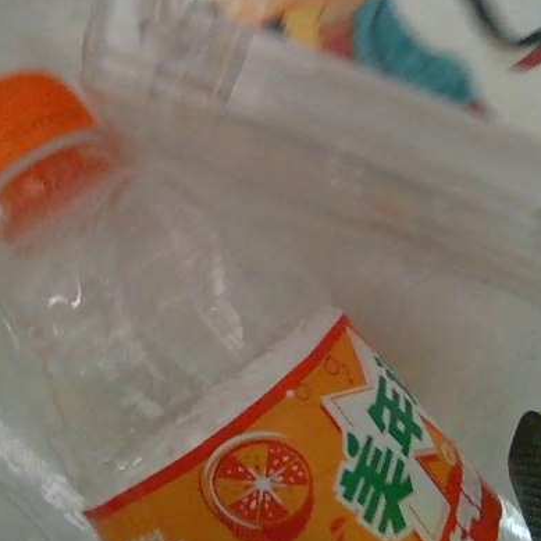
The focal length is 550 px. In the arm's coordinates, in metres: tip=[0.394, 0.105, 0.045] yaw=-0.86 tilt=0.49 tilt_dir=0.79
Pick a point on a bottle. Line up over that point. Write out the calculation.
Bottle: at (237, 435)
Going straight down, the gripper lands at: (244, 445)
Error right in the image: about 0.001 m
Error up in the image: about 0.009 m
Image right, in the arm's axes = (cos(yaw), sin(yaw)) = (cos(-0.86), sin(-0.86)) = (0.652, -0.758)
Image up, in the arm's axes = (-sin(yaw), cos(yaw)) = (0.758, 0.652)
Move = error right * image right + error up * image up = 0.001 * (0.652, -0.758) + 0.009 * (0.758, 0.652) = (0.007, 0.005) m
Target = tip + move = (0.394, 0.105) + (0.007, 0.005) = (0.401, 0.110) m
Distance to move = sqrt(0.007^2 + 0.005^2) = 0.009 m
Already lined up (within 0.02 m)? 0.009 < 0.02, so yes
